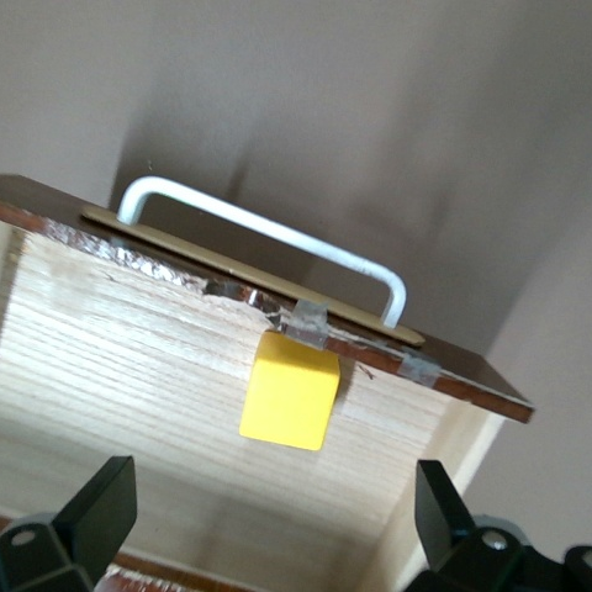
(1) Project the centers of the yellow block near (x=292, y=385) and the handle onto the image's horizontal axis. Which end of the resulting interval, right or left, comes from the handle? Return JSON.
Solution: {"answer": "left"}
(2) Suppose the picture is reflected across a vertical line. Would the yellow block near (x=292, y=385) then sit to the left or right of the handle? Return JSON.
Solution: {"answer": "left"}
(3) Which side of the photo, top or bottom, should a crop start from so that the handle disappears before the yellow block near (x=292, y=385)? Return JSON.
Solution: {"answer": "top"}
